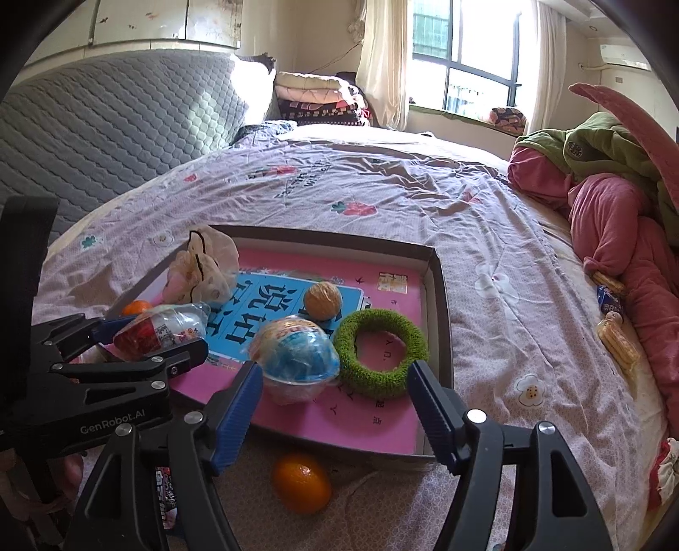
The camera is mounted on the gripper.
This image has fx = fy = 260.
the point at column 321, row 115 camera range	150.7 centimetres
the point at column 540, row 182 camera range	56.4 centimetres
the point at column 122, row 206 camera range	45.6 centimetres
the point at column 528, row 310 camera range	25.1 centimetres
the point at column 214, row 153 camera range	75.5 centimetres
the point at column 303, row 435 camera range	14.8 centimetres
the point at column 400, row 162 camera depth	59.8 centimetres
